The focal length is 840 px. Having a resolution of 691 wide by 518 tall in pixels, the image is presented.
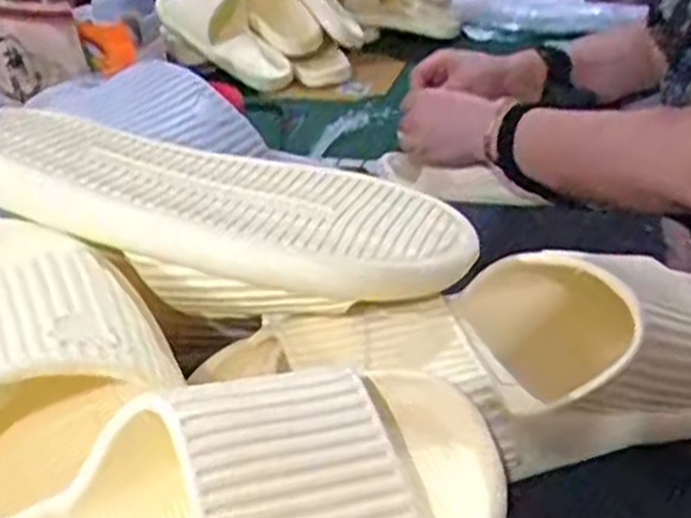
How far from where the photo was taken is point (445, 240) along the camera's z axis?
38.5 centimetres

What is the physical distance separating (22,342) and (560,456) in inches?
8.96

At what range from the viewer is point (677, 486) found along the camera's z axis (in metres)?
0.375

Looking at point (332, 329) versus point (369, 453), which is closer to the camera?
point (369, 453)

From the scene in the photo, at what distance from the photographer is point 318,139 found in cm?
115.7

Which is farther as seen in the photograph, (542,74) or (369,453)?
(542,74)

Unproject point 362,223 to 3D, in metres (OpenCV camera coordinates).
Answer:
(0.008, -0.016, 0.378)

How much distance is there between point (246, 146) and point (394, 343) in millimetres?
227

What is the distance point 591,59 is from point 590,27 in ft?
0.200

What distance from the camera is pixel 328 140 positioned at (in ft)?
3.711

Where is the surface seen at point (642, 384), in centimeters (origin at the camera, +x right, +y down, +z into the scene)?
(12.2, 5.2, 34.5)

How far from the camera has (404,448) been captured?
0.997 feet

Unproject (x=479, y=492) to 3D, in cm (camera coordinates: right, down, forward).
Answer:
(4.7, 8.1, 29.2)

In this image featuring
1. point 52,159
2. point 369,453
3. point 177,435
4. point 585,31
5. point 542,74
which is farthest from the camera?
point 585,31

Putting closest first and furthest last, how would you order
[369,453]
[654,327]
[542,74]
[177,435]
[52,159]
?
[177,435], [369,453], [654,327], [52,159], [542,74]

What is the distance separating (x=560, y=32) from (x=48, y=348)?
1438 mm

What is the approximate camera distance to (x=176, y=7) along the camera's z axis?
57.54 inches

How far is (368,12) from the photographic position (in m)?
1.616

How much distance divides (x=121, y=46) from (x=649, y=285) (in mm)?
537

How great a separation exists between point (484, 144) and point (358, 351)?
0.530 metres

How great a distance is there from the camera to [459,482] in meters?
0.294

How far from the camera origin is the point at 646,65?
1291mm
